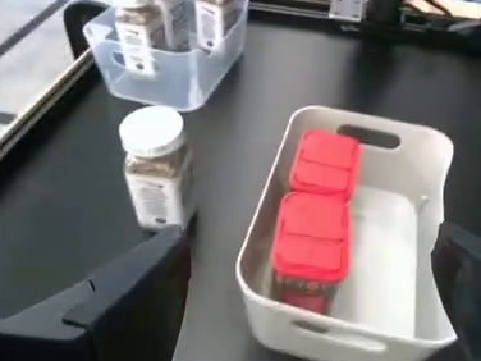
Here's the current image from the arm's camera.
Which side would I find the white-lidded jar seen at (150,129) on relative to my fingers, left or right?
left

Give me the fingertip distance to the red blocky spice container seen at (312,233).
around 6.3 inches

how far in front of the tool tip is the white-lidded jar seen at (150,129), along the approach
around 7.6 inches

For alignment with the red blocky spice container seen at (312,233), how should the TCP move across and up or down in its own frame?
right: 0.6 inches and down: 2.8 inches

